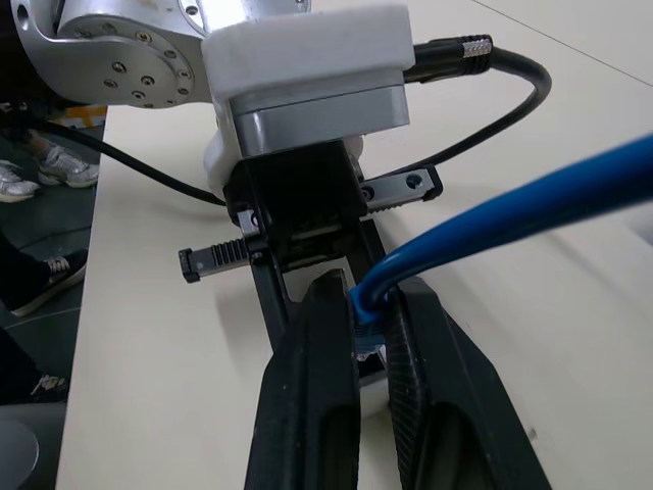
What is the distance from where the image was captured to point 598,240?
0.689ft

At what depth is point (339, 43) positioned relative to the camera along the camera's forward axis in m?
0.08

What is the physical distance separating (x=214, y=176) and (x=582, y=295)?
17.7cm

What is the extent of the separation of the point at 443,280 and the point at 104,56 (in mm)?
178

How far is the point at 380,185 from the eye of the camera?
0.15m

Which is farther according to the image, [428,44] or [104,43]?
[104,43]

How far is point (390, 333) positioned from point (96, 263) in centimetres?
19.5

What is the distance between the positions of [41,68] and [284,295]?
137mm

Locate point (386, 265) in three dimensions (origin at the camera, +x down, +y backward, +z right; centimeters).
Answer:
(0.4, -6.9, 1.1)

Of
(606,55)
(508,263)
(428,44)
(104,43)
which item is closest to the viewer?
(428,44)

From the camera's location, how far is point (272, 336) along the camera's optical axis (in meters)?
0.13

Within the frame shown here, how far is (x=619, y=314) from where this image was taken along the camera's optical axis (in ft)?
0.60

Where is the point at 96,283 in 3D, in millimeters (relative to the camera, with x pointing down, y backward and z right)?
(20, -209, -118)

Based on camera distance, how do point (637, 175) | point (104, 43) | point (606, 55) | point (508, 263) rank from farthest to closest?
point (606, 55), point (508, 263), point (104, 43), point (637, 175)

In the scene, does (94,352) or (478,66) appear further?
(94,352)

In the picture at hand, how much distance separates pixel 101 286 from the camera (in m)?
0.21

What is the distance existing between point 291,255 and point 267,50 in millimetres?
76

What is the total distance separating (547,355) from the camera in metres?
0.17

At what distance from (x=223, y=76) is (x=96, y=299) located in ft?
0.54

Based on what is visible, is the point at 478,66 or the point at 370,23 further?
the point at 478,66

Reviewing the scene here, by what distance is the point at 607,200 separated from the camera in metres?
0.04

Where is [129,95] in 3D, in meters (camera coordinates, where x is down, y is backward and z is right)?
(-0.066, -0.175, -0.084)

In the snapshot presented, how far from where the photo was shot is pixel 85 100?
0.18 m
